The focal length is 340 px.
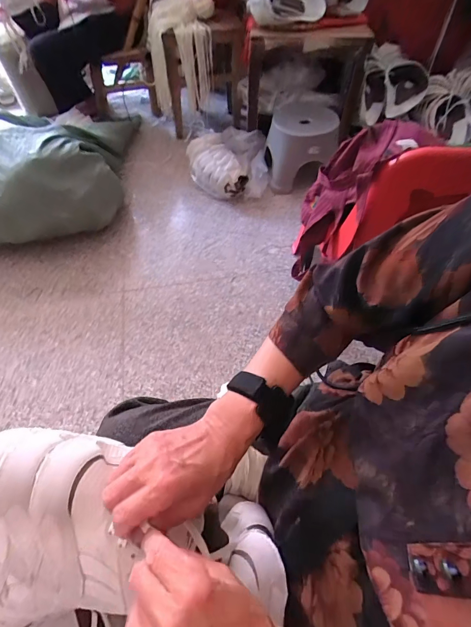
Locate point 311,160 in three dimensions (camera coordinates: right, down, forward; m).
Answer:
(0.288, -0.584, 1.296)

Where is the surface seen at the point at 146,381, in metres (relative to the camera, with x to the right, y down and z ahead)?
(-0.243, 0.186, 0.924)

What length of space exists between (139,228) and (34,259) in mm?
374

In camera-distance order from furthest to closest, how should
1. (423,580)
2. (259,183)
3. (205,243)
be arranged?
(259,183), (205,243), (423,580)

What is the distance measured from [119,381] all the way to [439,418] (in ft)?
2.825

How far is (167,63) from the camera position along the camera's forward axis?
4.974 feet

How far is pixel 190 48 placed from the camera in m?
1.425

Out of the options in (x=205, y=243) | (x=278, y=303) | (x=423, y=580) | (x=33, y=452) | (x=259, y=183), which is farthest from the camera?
(x=259, y=183)

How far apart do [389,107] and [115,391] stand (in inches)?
58.82

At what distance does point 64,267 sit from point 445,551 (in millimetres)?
1252

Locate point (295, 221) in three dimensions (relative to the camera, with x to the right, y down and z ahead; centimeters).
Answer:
(23.1, -35.2, 130.1)

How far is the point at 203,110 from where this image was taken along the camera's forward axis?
1.700m

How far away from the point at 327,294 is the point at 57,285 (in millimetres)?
1040

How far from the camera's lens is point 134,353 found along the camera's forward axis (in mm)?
992

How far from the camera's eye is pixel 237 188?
1.321m

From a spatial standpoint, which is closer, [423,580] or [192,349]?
[423,580]

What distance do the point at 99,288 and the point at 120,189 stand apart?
413 mm

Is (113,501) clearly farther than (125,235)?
No

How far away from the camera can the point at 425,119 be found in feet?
4.440

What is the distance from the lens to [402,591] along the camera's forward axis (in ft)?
0.708

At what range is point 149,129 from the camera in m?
1.626

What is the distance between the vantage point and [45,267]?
3.800 feet

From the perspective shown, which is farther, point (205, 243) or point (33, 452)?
point (205, 243)
